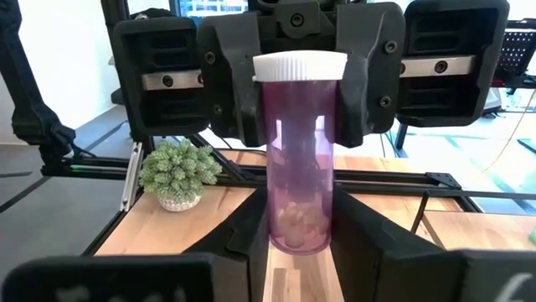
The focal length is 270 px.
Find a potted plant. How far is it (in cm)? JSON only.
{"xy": [181, 167], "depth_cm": 51.6}
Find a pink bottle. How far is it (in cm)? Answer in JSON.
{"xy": [298, 75], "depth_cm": 8.0}
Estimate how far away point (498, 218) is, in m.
0.357
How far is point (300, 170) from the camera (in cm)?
8.7
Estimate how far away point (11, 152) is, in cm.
242.4
